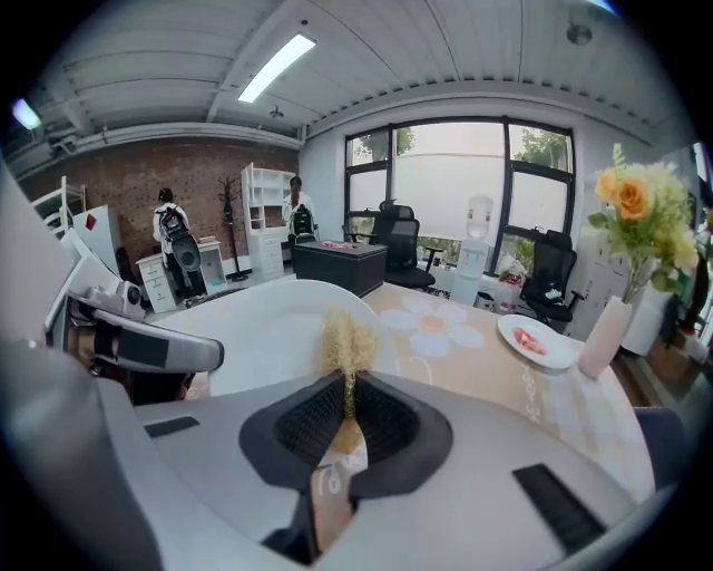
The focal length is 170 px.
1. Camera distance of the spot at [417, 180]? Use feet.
approx. 7.1 feet
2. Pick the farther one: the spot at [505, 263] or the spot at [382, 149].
the spot at [382, 149]
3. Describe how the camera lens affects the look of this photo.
The view is strongly curved by a wide fisheye lens, with dark corners around the edge.
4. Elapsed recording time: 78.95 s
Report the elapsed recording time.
78.95 s
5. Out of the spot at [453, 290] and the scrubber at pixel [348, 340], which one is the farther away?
the spot at [453, 290]
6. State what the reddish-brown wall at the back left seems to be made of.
It seems to be made of brick.
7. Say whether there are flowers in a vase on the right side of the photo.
Yes, there is a vase of flowers on the right.
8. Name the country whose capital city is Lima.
Lima is the capital of Peru.
